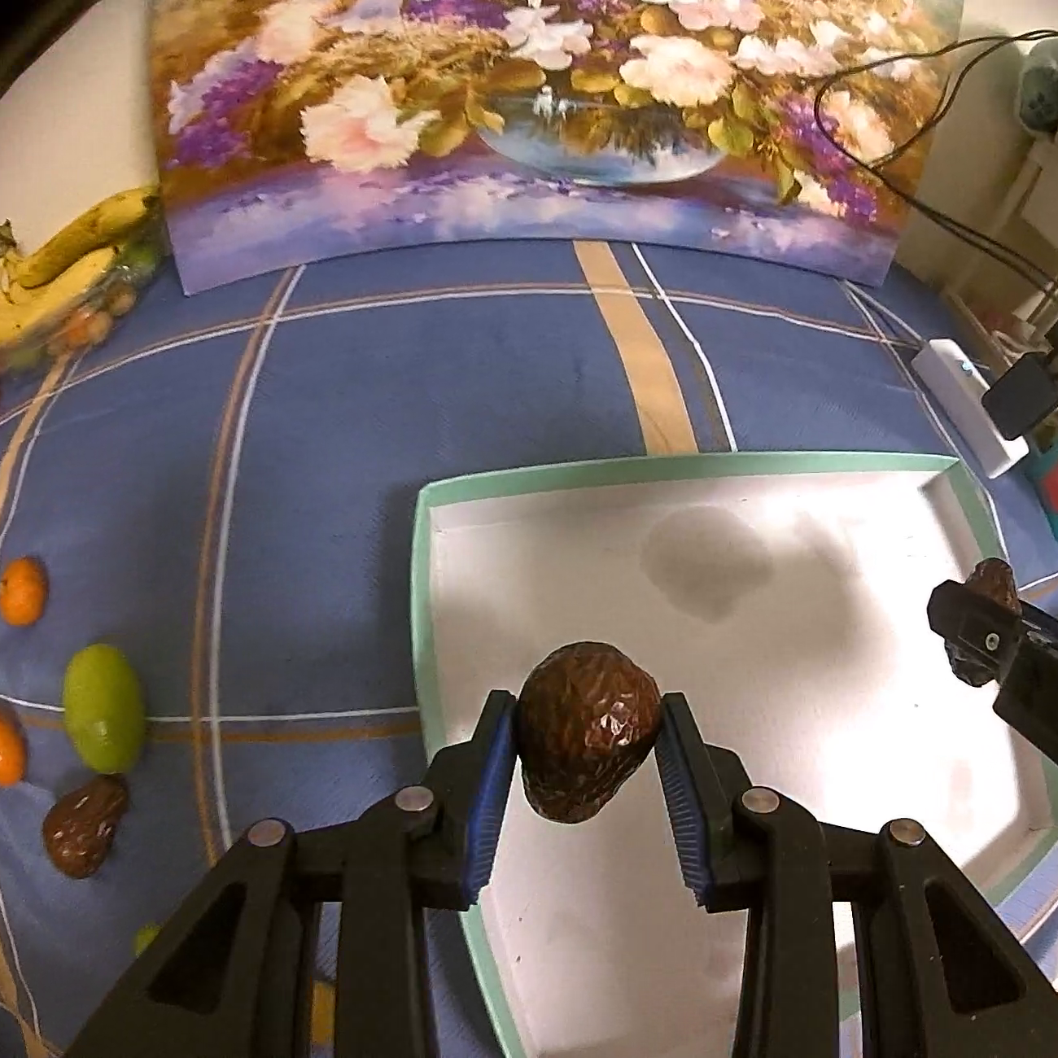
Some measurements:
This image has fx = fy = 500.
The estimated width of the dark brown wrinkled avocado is 3.1 cm.
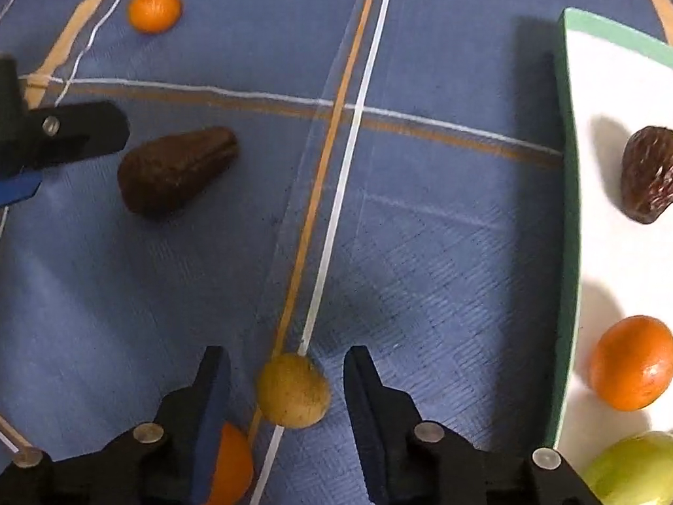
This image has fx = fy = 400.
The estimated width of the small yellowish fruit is 2.5 cm.
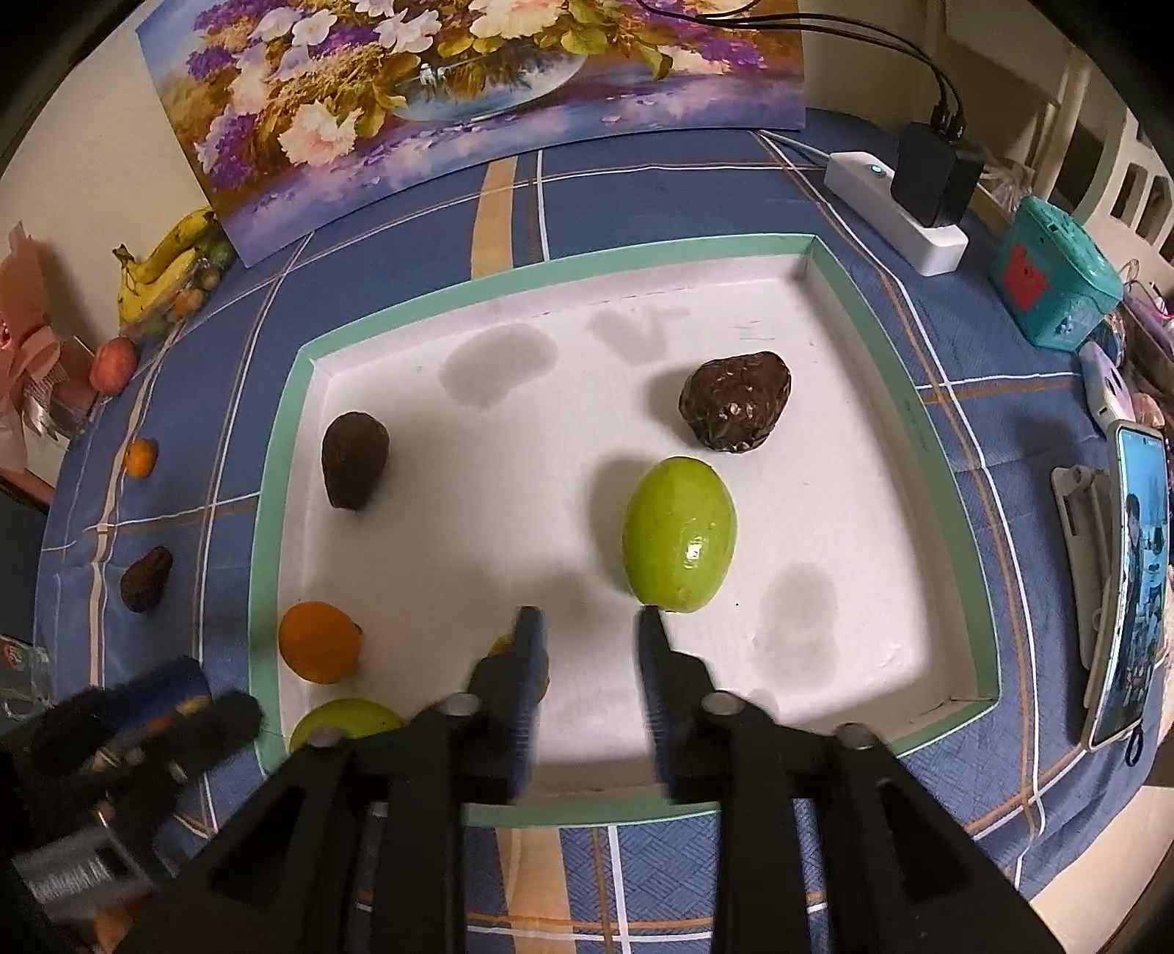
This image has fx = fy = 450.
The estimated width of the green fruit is 3.6 cm.
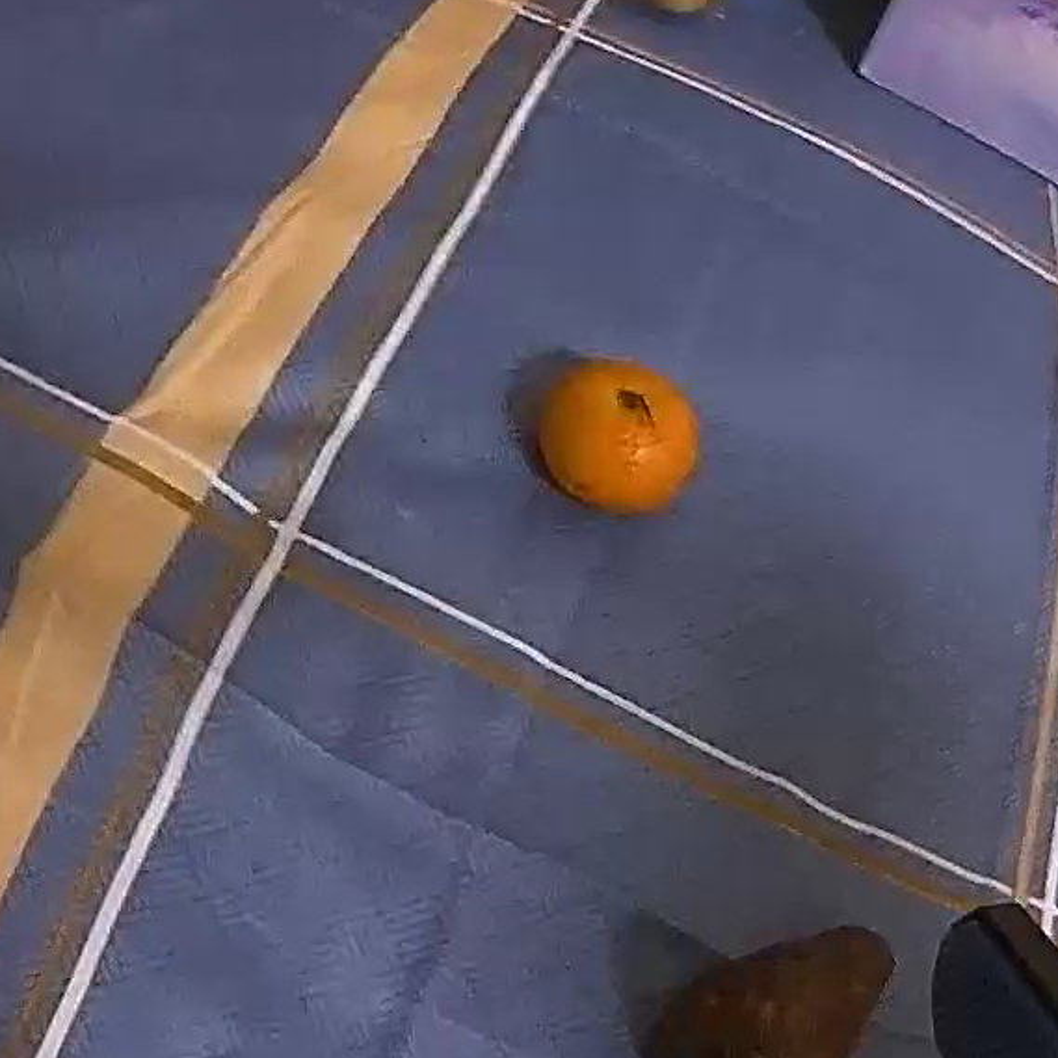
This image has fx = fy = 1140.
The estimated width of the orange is 3.8 cm.
